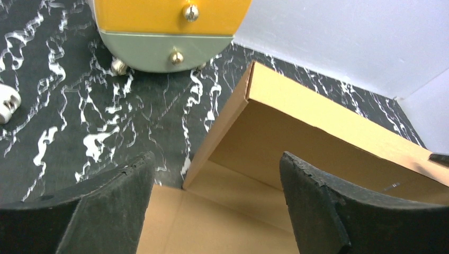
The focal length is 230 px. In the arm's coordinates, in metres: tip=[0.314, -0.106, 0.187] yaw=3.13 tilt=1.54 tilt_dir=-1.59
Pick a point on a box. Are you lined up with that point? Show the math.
Box: pixel (223, 216)
Going straight down, the gripper lands at: (161, 223)
Error right in the picture: about 0.082 m
Error up in the picture: about 0.019 m
Picture right, in the arm's axes = (cos(yaw), sin(yaw)) = (cos(3.13), sin(3.13)) = (-1.000, 0.012)
Picture up, in the arm's axes = (-sin(yaw), cos(yaw)) = (-0.012, -1.000)
Move = error right * picture right + error up * picture up = 0.082 * (-1.000, 0.012) + 0.019 * (-0.012, -1.000) = (-0.082, -0.018) m
Target = tip + move = (0.314, -0.106) + (-0.082, -0.018) = (0.232, -0.124) m
Distance to move = sqrt((-0.082)^2 + (-0.018)^2) = 0.084 m
Lined up (within 0.02 m)? 0.084 >= 0.02, so no
